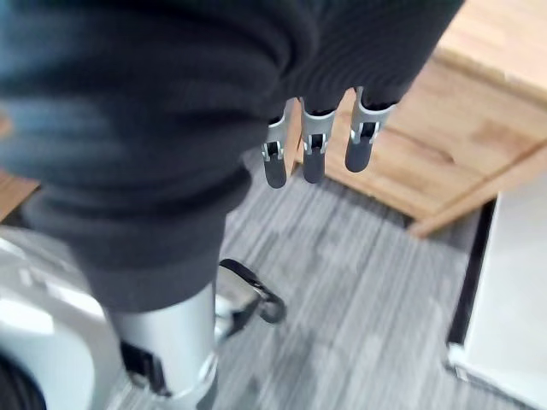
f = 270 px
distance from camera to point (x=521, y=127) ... 43 centimeters
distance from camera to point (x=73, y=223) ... 7 centimeters
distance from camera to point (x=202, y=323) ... 12 centimeters
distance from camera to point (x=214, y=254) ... 9 centimeters
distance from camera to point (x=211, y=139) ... 6 centimeters
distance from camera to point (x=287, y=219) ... 77 centimeters
